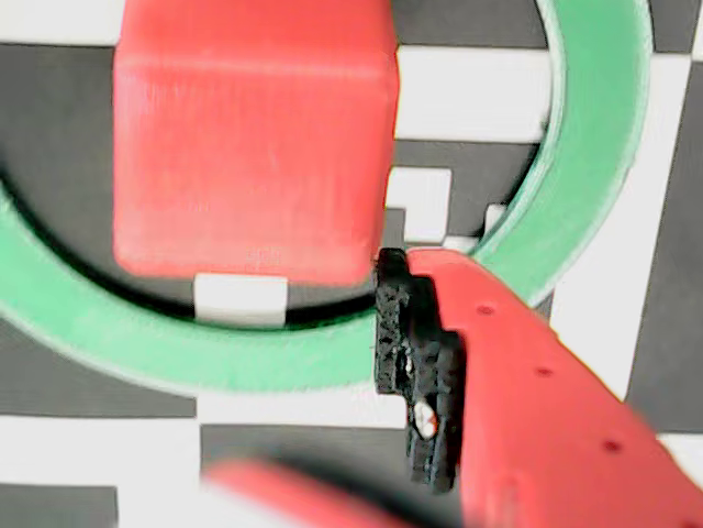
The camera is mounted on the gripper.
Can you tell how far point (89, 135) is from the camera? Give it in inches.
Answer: The camera is 3.2 inches from point (89, 135).
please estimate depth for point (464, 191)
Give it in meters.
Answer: 0.086 meters.
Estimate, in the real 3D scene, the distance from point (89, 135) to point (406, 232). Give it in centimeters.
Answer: About 3.9 centimeters.
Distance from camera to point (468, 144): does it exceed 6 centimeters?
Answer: yes
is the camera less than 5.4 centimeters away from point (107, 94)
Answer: no
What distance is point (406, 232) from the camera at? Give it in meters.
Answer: I'd say 0.088 meters.
